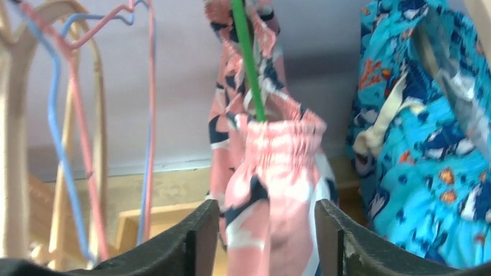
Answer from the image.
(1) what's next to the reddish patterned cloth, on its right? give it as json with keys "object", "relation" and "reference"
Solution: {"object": "blue patterned cloth", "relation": "next to, on the right of", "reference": "reddish patterned cloth"}
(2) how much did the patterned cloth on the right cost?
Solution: can't tell what it cost from a photo.
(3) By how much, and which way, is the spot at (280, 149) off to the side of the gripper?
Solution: Right: 0.007 m
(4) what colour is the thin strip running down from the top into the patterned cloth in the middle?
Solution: green
